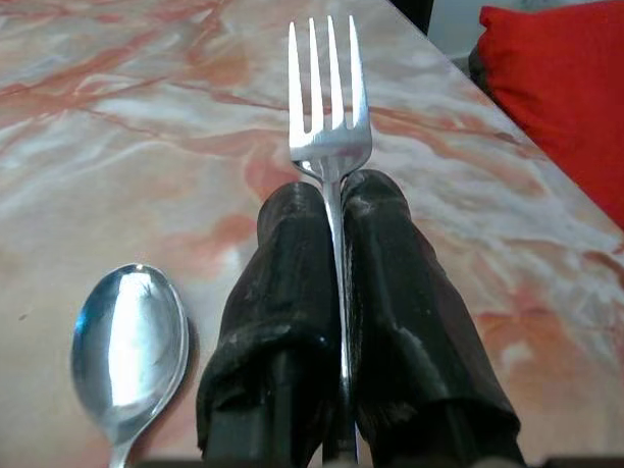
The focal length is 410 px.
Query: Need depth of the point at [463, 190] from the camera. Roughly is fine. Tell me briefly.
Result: Roughly 209 mm from the viewpoint.
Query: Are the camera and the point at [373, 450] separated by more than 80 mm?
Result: no
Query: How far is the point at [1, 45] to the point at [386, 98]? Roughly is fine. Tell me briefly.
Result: roughly 297 mm
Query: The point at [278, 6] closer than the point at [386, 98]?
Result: no
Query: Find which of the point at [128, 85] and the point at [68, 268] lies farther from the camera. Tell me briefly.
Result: Farther: the point at [128, 85]
